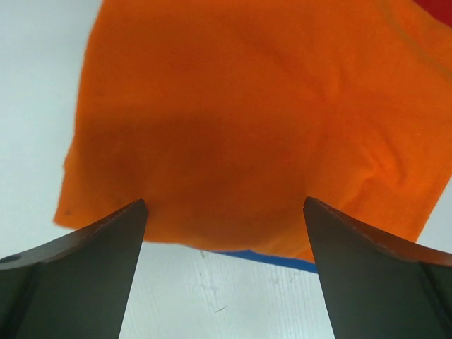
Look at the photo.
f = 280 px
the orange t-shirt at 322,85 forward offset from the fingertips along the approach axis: 0.068 metres
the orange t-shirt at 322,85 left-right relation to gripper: Right
